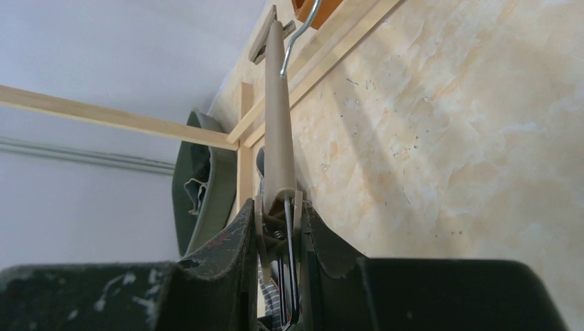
(1) Do you think the point at (395, 61) or the point at (492, 218) is closer to the camera?
Solution: Pretty sure it's the point at (492, 218).
(2) depth of the point at (64, 167)
Solution: Somewhere near 34 inches.
(3) Distance from camera to the point at (400, 79) minus distance to the point at (447, 213): what is it?
Solution: The point at (400, 79) sits 2 inches further back.
(4) Check if the point at (453, 165) is closer to camera than the point at (566, 67).
Solution: No.
(5) Taking depth into account, what's the distance between the point at (400, 79) and the point at (395, 61)?
Solution: I get 1 inch.
(6) What is the distance between the point at (566, 67) and the point at (447, 213), measured point to point?
Solution: Roughly 4 inches in a straight line.
